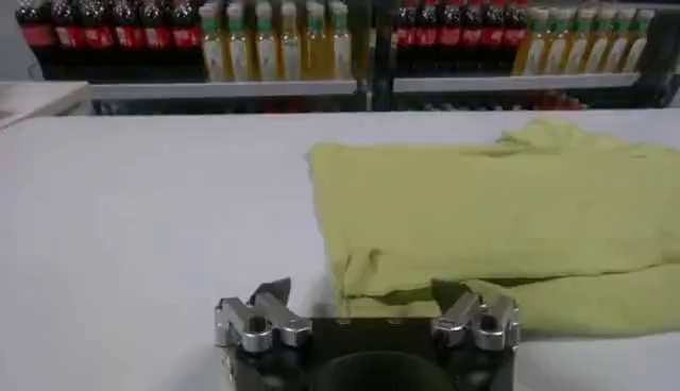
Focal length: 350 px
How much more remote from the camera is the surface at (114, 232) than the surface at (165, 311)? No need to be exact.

7 cm

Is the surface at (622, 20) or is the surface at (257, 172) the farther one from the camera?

The surface at (622, 20)

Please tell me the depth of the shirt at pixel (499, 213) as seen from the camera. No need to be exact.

34 cm

